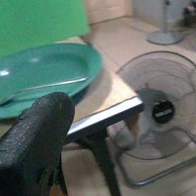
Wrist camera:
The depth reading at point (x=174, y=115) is 85.8 centimetres.
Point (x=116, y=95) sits 35.3 centimetres from the camera.
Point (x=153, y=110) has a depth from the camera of 82.4 centimetres.
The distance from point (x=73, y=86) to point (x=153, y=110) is 51.8 centimetres.
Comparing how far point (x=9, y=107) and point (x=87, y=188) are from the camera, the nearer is point (x=9, y=107).
